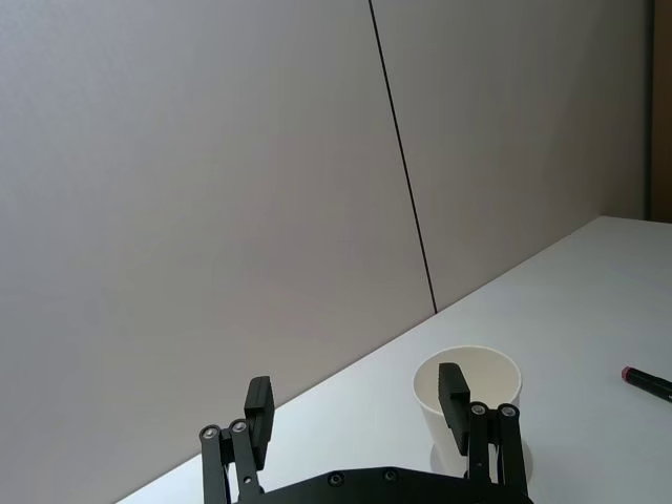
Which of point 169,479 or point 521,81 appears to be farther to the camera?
point 521,81

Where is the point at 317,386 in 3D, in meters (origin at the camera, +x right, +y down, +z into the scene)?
(-0.026, 0.184, 0.540)

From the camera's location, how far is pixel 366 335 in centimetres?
57.3

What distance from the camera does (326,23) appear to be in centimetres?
46.1

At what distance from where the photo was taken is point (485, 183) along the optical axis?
623 mm

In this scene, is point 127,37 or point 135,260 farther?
point 135,260

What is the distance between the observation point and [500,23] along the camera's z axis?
0.570m

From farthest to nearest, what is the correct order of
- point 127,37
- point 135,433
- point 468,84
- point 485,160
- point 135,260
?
point 485,160, point 468,84, point 135,433, point 135,260, point 127,37

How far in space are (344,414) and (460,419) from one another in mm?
347

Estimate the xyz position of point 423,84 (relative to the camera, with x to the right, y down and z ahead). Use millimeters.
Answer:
(111, -210, 536)

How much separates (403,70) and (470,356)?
0.353 meters

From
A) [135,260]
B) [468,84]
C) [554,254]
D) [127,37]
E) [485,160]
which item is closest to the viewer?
[127,37]

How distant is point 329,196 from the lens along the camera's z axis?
50.5 cm

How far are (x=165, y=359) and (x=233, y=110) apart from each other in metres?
0.278

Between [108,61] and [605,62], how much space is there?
74.2cm

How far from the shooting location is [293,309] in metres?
0.512

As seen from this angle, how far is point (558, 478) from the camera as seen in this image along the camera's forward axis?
35.4 centimetres

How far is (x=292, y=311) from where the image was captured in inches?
20.16

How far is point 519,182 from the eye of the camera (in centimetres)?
65.6

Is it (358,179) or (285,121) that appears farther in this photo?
(358,179)

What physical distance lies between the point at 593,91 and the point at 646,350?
0.448m

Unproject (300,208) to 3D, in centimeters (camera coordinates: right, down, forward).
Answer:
(-4.4, -4.4, 49.1)

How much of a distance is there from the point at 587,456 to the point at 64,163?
21.26 inches
